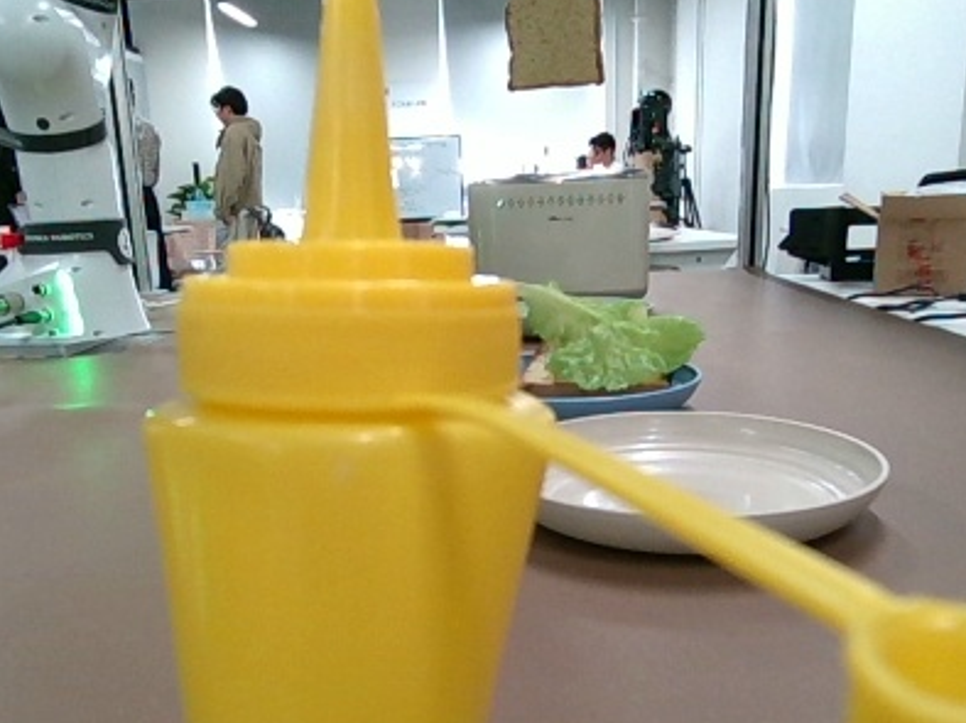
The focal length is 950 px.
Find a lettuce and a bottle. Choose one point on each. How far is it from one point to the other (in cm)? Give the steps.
Lettuce: at (611, 346), depth ≈ 71.1 cm
Bottle: at (344, 533), depth ≈ 8.8 cm
Offset across the image ≈ 16.4 cm
Depth offset = 71.1 − 8.8 = 62.3 cm
Distance = √(offset across the image² + depth offset²) = √(16.4² + 62.3²) = 64.4 cm
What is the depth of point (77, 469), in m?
0.616
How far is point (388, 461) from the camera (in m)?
0.087
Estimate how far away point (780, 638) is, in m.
0.350
